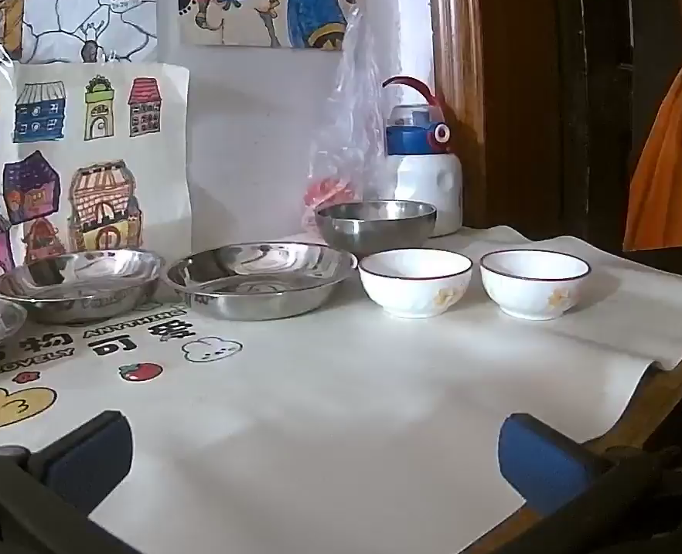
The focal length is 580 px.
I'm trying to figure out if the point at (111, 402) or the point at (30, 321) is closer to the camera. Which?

the point at (111, 402)

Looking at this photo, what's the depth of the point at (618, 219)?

89.5 centimetres

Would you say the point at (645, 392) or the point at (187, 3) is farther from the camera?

the point at (187, 3)

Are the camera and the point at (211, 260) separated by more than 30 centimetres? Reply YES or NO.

YES

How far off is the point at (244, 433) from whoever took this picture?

27.6 centimetres

